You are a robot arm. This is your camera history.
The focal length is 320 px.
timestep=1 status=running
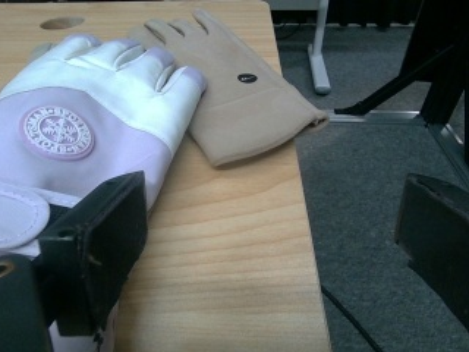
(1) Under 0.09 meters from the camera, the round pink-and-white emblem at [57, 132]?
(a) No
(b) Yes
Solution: (a) No
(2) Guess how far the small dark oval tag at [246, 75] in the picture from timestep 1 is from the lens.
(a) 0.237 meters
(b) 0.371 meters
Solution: (a) 0.237 meters
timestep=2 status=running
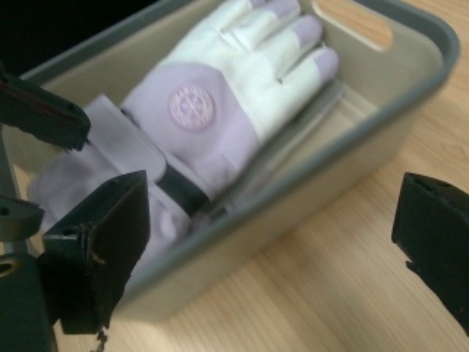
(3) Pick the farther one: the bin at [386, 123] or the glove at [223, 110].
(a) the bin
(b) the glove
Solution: (b) the glove
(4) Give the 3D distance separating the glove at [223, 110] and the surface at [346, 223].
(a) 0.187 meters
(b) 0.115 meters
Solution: (b) 0.115 meters
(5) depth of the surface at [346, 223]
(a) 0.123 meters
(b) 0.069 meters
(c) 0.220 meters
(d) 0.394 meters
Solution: (c) 0.220 meters
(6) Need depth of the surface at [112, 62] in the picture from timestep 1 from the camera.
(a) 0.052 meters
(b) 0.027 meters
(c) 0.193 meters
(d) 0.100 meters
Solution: (c) 0.193 meters
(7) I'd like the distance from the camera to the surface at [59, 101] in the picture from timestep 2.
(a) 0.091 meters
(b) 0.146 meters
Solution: (b) 0.146 meters
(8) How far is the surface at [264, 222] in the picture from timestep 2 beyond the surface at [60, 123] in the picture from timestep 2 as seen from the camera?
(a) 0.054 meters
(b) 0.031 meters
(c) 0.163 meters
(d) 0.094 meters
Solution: (b) 0.031 meters
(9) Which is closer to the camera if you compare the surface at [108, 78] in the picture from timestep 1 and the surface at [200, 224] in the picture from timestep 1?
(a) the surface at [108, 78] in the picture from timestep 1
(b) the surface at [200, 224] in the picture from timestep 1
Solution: (b) the surface at [200, 224] in the picture from timestep 1
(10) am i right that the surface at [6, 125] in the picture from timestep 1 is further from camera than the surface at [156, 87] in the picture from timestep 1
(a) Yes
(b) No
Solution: (b) No
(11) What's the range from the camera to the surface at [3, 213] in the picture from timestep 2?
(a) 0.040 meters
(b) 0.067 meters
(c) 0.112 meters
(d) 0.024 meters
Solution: (c) 0.112 meters
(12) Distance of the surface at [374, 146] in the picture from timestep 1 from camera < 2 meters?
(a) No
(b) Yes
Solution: (b) Yes
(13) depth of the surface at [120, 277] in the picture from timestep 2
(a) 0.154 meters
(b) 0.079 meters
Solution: (b) 0.079 meters
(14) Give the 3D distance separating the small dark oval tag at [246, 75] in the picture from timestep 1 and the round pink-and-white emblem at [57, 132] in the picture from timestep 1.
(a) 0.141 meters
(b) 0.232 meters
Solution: (a) 0.141 meters
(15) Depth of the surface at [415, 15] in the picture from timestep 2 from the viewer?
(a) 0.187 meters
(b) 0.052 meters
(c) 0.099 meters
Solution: (a) 0.187 meters
